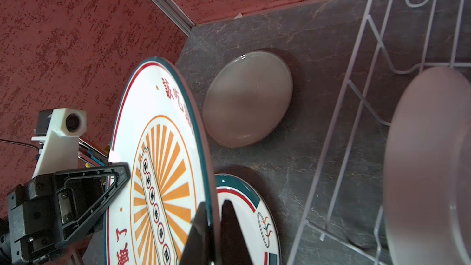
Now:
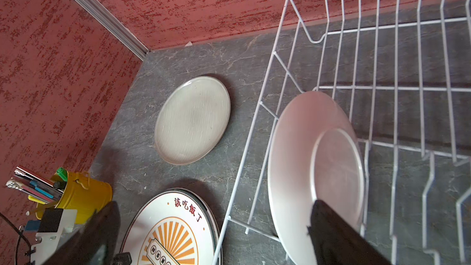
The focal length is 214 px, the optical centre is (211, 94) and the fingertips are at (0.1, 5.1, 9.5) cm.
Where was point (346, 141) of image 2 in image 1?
out of view
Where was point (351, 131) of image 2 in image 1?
out of view
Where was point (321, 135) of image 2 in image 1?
[467, 129]
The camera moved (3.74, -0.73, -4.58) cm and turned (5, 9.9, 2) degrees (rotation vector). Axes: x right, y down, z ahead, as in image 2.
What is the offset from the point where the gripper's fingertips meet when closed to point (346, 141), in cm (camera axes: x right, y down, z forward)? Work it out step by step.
Same point in image 1: out of view, so can't triangulate
Depth by eye ≈ 24.9 cm
Right of the camera ≈ 15.7 cm
Down from the camera ≈ 5.1 cm
From the fingertips = (right, down, depth) - fingertips = (15.7, 5.1, 24.9) - (0.1, 5.1, 9.5) = (15.6, 0.0, 15.4) cm
Between the fingers? no
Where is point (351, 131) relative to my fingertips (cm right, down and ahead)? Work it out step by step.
Same point in image 1: out of view, so can't triangulate
Depth by eye ≈ 26.3 cm
Right of the camera ≈ 17.2 cm
Down from the camera ≈ 4.3 cm
From the fingertips = (right, down, depth) - fingertips = (17.2, 4.3, 26.3) - (0.1, 5.1, 9.5) = (17.1, -0.8, 16.8) cm
Between the fingers? no
